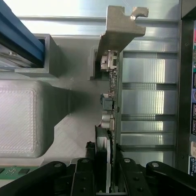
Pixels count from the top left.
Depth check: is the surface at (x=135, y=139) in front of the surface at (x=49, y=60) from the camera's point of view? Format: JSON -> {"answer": false}
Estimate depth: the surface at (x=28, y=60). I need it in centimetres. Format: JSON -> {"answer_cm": 13.0}
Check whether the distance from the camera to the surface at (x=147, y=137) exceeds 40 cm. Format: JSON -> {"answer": false}
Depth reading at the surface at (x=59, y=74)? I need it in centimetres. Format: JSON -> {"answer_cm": 19.4}
